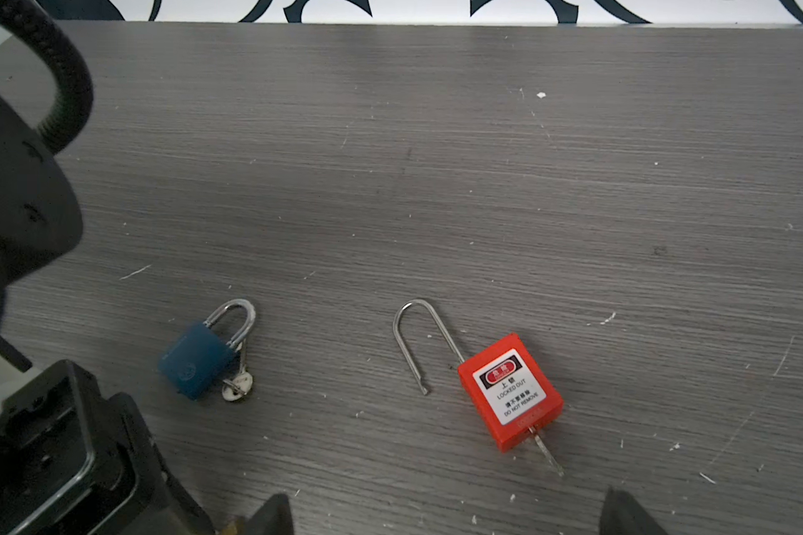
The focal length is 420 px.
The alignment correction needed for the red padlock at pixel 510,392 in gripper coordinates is 3.3 centimetres to the right and 6.3 centimetres down.
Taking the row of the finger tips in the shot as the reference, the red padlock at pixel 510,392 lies above it.
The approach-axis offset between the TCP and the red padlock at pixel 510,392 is 10.7 centimetres.
